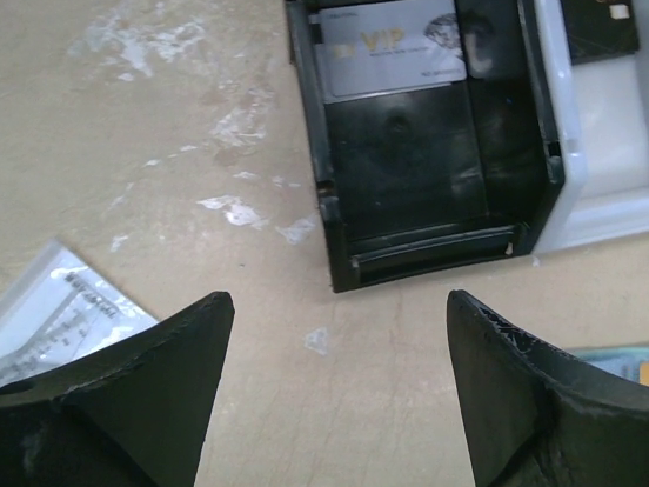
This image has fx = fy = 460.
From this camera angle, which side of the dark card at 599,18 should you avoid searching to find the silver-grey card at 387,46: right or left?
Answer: Right.
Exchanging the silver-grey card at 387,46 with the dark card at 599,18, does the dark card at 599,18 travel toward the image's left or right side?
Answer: Left.
